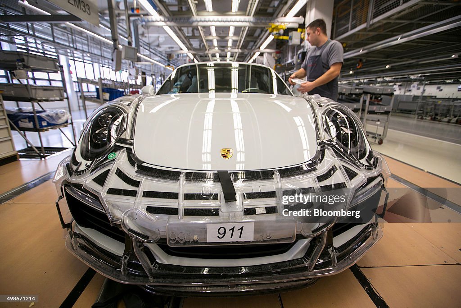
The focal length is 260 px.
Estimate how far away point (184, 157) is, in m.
1.499
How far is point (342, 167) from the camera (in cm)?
148.5
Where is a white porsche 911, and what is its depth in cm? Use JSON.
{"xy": [222, 185], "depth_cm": 132.9}
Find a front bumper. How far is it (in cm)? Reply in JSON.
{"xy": [225, 275], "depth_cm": 125.4}
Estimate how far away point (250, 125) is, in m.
1.721
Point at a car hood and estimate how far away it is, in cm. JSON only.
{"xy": [225, 129], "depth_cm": 167.8}
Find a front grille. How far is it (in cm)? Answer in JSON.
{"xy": [228, 250], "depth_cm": 135.8}
